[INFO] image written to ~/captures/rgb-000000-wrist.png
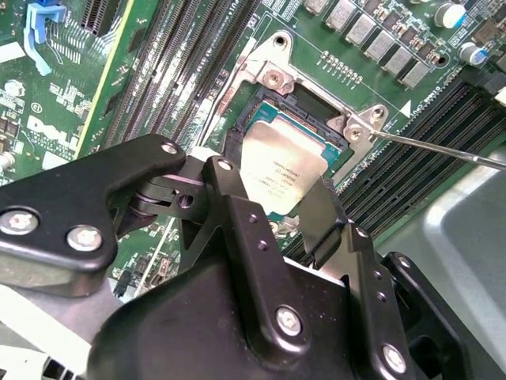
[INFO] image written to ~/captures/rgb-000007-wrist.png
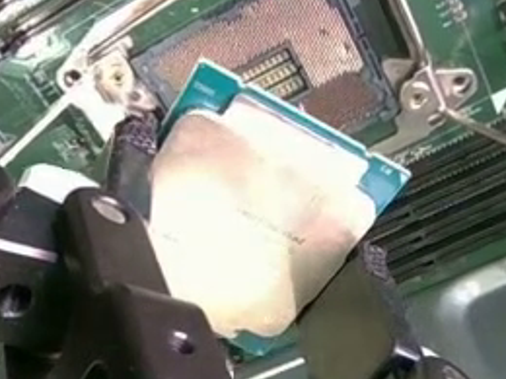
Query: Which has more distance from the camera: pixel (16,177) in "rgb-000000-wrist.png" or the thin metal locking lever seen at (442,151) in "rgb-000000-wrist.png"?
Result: pixel (16,177) in "rgb-000000-wrist.png"
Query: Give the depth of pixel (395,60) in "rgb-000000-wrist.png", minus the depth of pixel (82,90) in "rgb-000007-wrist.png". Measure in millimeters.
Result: -82 mm
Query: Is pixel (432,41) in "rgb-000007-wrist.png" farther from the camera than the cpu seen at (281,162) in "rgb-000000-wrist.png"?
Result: yes
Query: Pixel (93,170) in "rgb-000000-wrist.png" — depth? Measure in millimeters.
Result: 81 mm
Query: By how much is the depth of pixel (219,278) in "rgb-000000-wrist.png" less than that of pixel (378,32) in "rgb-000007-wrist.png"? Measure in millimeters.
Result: 145 mm
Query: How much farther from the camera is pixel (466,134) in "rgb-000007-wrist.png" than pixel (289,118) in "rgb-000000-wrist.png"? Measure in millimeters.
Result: 91 mm
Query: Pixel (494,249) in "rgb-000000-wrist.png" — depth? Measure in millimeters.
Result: 141 mm
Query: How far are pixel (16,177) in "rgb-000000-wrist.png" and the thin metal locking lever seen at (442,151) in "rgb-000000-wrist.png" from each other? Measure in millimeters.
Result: 209 mm
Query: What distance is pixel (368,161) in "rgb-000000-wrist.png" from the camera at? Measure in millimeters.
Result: 160 mm
